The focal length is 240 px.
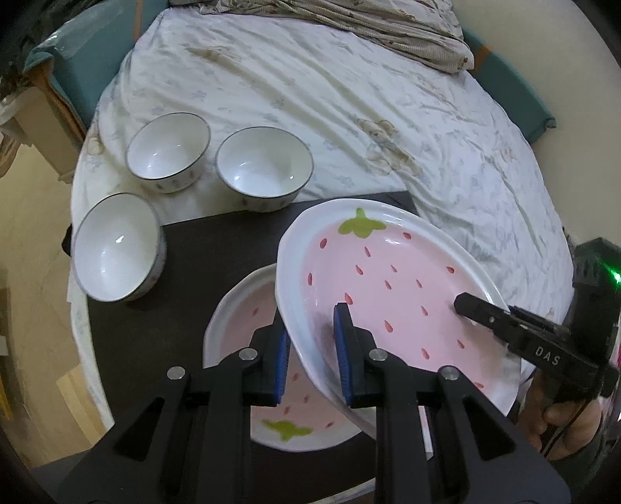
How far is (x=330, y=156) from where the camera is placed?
13.55 inches

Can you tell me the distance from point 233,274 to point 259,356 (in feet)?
0.613

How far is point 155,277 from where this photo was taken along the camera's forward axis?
19.6 centimetres

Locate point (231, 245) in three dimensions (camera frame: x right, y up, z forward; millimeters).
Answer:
(-92, 4, 262)

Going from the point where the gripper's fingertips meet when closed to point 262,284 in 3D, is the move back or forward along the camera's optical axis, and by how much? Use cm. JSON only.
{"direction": "forward", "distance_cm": 8.2}

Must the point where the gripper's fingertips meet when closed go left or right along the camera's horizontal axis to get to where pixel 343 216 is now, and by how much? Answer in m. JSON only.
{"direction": "right", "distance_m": 0.020}

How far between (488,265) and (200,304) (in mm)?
431

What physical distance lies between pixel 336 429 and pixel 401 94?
2.046 ft

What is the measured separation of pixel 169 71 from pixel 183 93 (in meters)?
0.101

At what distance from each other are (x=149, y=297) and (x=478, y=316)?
1.038 feet

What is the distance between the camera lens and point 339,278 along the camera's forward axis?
0.136m

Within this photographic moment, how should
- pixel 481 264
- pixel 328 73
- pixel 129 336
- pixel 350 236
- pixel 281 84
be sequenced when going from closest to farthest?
pixel 350 236 < pixel 129 336 < pixel 481 264 < pixel 281 84 < pixel 328 73

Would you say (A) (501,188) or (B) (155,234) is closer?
(B) (155,234)

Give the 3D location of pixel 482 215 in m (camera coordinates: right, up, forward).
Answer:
(0.327, 0.064, 0.373)

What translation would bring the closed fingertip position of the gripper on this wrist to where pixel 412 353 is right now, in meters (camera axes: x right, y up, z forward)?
(0.064, -0.031, 0.001)

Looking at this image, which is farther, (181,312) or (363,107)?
(363,107)

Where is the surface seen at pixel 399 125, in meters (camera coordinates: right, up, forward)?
(0.165, 0.235, 0.389)

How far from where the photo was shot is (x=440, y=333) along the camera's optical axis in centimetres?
14.3

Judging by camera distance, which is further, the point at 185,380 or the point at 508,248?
the point at 508,248

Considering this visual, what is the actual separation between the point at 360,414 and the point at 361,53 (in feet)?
2.407

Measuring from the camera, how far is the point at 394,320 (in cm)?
13.8

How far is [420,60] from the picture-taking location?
588mm

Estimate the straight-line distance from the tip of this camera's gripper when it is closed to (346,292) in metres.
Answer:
0.023

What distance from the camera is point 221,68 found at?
0.344 metres

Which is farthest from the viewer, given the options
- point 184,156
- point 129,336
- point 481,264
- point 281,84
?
point 281,84

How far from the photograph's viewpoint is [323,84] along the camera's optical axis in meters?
0.393

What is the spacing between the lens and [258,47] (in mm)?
404
